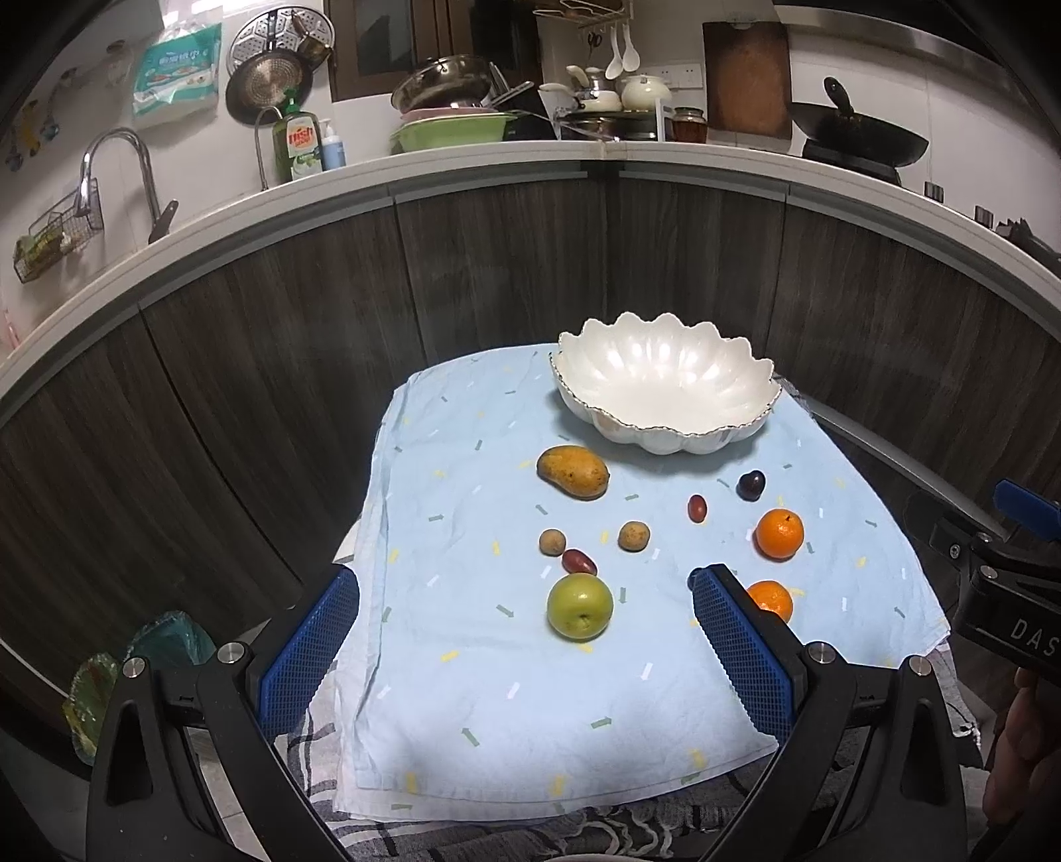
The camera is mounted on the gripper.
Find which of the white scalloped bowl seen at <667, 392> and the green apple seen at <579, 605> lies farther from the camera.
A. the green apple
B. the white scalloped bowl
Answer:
B. the white scalloped bowl
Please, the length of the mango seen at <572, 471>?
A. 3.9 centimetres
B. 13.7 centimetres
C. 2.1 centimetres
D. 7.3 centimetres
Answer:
D. 7.3 centimetres
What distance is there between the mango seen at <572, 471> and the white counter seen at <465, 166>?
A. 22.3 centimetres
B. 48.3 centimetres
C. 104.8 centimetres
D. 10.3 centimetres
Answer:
B. 48.3 centimetres
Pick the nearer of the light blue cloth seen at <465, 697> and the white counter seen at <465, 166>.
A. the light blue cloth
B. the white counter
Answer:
A. the light blue cloth
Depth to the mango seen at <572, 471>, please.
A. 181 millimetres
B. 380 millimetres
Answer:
B. 380 millimetres
